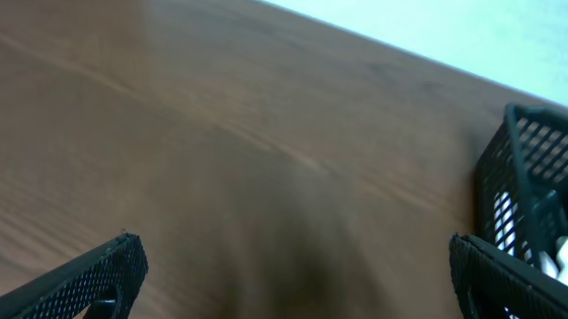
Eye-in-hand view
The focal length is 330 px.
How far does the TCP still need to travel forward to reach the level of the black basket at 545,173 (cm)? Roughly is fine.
25
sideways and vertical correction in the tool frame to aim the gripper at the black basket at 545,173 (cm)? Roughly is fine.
29 to the right; 13 down
